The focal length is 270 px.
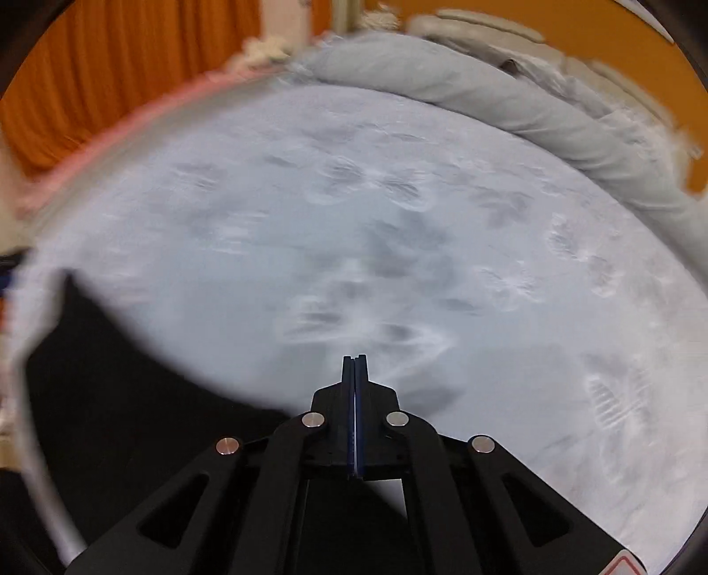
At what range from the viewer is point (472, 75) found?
1.658 feet

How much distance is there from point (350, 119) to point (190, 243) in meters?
0.399

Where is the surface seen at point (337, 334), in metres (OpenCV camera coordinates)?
(-0.012, 0.025, 0.188)

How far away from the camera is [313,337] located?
0.186 meters

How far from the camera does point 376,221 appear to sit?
0.259 m

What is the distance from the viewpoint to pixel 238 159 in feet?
1.176

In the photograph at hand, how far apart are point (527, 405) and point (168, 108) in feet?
6.032

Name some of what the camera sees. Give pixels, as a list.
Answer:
- pants [111, 397]

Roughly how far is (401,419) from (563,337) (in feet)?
0.632

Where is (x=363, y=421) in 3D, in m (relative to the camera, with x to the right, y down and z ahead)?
(0.002, 0.039, 0.081)

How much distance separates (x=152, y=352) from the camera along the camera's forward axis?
0.174m

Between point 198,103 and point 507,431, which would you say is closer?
point 507,431

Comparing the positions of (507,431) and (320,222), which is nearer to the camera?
(507,431)

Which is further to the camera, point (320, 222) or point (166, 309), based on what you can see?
point (320, 222)

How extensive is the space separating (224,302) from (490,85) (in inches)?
30.37

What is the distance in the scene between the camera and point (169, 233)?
0.259 metres

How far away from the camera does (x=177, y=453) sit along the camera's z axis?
0.128 meters

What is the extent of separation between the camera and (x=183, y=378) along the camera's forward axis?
16.3 centimetres
